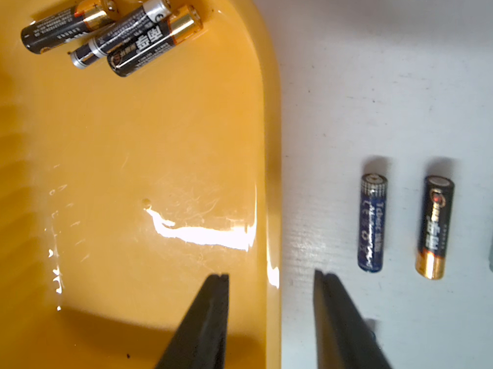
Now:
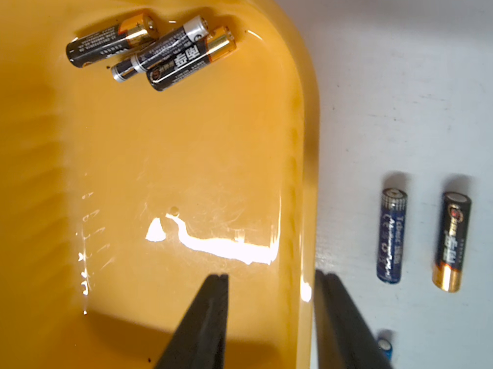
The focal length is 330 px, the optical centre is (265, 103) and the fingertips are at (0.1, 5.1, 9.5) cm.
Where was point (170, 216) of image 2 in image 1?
[143, 208]
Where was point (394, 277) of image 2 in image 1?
[376, 265]
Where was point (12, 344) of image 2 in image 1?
out of view
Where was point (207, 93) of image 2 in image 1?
[174, 78]
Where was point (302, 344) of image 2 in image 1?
[271, 332]
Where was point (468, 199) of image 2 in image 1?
[451, 183]
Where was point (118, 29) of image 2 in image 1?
[75, 10]
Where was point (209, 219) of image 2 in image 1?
[182, 210]
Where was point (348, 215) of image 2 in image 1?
[327, 203]
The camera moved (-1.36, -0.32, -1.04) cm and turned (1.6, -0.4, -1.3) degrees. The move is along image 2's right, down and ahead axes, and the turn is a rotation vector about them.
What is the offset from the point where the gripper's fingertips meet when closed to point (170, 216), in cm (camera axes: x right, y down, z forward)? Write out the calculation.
Same point in image 1: (143, 208)
Lens distortion: small
Corrected for the turn = (143, 208) rotated by (-1.6, 0.4, 1.3) degrees = (142, 215)
Shift in x = 142 − 170 = -28 px
Pixels from centre = 142 − 265 = -123 px
Depth = (focal length × move right − pixels from centre × move ahead) ÷ shift = (330 × (-1.36) − (-123) × (-1.04)) ÷ (-28) = (-448.8 − 127.92) ÷ (-28) = -576.72 ÷ (-28) = 20.6 cm
Right of the camera ≈ -5.9 cm
Down from the camera ≈ 6.6 cm
Offset = (right, down, depth) − fingertips = (-5.9, 6.6, 20.6) − (0.1, 5.1, 9.5) = (-6.0, 1.5, 11.1) cm
Between the fingers? no
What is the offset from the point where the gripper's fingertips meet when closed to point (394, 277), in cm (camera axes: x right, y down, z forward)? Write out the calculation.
Same point in image 1: (376, 265)
Lens distortion: small
Corrected for the turn = (376, 265) rotated by (-1.6, 0.4, 1.3) degrees = (376, 280)
Shift in x = 376 − 394 = -18 px
Pixels from centre = 376 − 265 = 111 px
Depth = (focal length × move right − pixels from centre × move ahead) ÷ shift = (330 × (-1.36) − 111 × (-1.04)) ÷ (-18) = (-448.8 − (-115.44)) ÷ (-18) = -333.36 ÷ (-18) = 18.5 cm
Right of the camera ≈ 7.3 cm
Down from the camera ≈ 9.1 cm
Offset = (right, down, depth) − fingertips = (7.3, 9.1, 18.5) − (0.1, 5.1, 9.5) = (7.2, 4.0, 9.0) cm
Between the fingers? no
